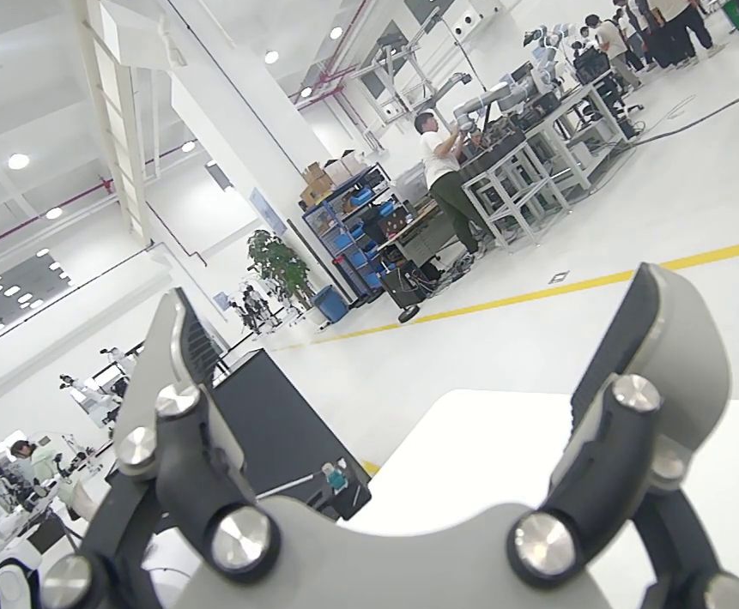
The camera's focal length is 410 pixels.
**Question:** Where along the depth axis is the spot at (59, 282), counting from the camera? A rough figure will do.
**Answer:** 6.0 metres

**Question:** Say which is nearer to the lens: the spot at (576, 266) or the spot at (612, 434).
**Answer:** the spot at (612, 434)

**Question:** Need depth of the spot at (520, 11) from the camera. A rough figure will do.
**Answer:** 4.9 metres

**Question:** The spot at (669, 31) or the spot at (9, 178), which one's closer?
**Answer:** the spot at (669, 31)

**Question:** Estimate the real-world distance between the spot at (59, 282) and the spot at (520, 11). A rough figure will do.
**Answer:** 7.5 metres

